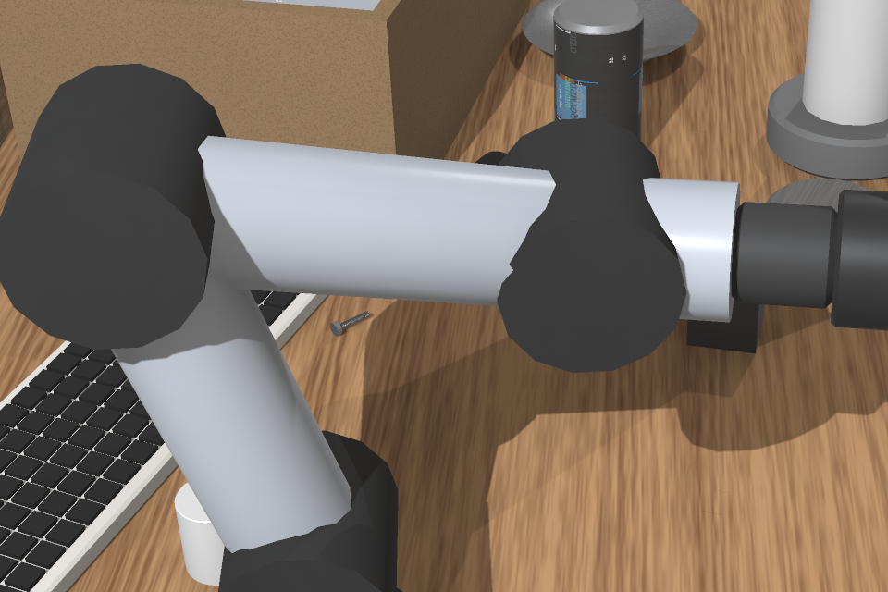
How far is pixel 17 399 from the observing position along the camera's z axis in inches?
41.83

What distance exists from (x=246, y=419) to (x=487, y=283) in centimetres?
12.1

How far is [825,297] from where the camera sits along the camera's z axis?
0.761 m

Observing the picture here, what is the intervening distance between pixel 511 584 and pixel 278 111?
16.57 inches

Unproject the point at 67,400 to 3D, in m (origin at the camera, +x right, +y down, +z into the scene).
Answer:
(-0.235, 0.065, 1.059)

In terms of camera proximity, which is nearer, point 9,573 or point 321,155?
point 321,155

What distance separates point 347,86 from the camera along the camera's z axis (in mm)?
1171

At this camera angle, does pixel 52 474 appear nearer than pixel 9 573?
No

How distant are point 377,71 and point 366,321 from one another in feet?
0.559

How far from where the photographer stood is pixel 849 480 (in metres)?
0.990

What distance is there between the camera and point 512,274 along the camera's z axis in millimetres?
754

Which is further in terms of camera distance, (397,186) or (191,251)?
(397,186)

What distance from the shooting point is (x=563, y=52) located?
1.242 metres

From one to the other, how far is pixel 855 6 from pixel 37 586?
0.690 m

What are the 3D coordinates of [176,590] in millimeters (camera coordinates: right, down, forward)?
(-148, 163, 940)

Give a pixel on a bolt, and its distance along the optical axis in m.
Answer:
[339, 326], 1.126 m

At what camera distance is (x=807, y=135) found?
1.256 meters

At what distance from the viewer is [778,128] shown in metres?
1.279
